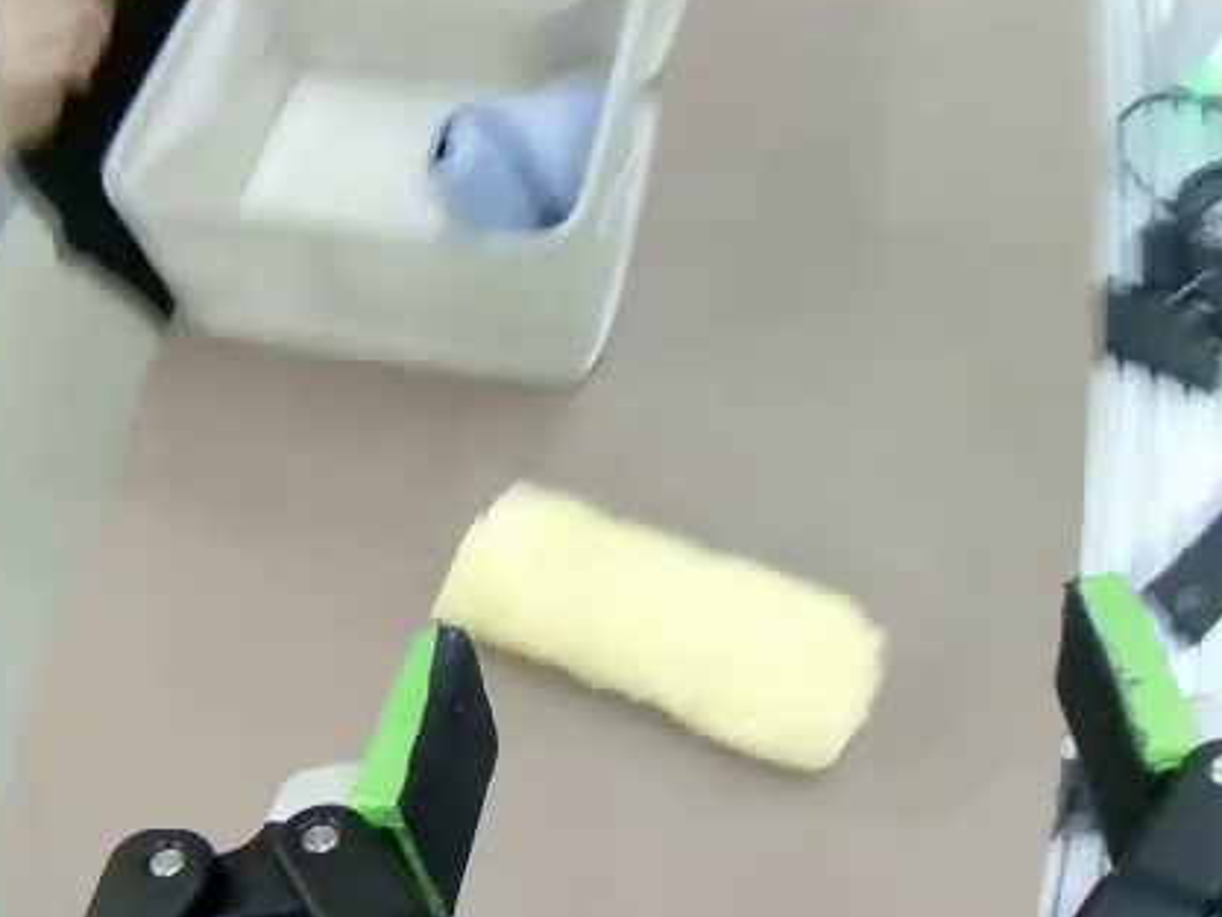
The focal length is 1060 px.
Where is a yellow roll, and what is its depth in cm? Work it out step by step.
Location: (757, 657)
Edge pixels: (464, 542), (870, 704)
Size in pixels = sqrt((870 - 464)^2 + (704 - 542)^2) = 437 px
Actual size ≈ 21.7 cm
Depth = focal length * actual size / size in pixels = 1060 * 21.7 / 437 = 52.6 cm
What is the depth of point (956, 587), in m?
0.577
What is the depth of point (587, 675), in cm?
51.6
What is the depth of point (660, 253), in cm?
67.7
